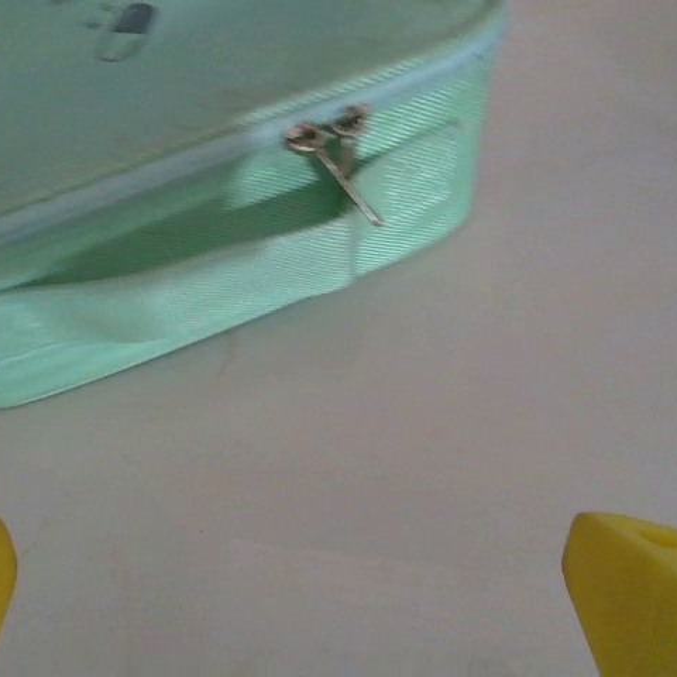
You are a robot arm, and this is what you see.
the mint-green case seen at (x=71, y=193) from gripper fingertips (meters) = 0.118
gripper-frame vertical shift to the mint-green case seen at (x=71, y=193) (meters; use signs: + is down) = -0.040
